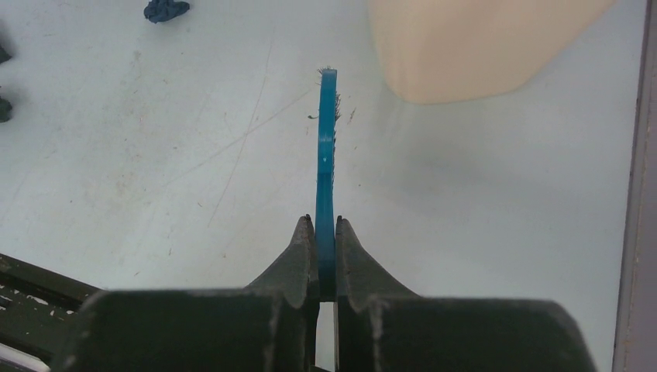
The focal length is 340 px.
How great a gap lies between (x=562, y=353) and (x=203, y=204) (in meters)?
0.37

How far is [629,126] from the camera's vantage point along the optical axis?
15.07 inches

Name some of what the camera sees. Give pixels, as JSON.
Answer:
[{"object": "navy scrap", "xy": [165, 9]}, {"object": "blue hand brush", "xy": [328, 163]}]

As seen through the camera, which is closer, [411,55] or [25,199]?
[411,55]

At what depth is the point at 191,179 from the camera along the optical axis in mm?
374

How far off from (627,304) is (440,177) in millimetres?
223

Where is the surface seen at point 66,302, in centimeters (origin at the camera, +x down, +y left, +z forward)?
(12.1, 27.5, 34.3)

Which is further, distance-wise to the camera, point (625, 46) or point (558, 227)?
point (625, 46)

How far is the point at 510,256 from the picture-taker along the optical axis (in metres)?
0.35

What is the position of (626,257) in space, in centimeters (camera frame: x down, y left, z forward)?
(7.5, -30.9, 34.6)

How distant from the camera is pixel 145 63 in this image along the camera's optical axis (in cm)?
41.3

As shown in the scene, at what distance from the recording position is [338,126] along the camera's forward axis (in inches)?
15.30

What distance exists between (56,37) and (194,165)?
26.2cm

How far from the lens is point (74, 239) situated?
35.8cm

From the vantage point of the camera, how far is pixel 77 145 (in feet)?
1.27

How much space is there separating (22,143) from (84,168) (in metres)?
0.09

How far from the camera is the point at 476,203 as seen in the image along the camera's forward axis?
0.36 m

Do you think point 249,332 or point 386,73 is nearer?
point 249,332
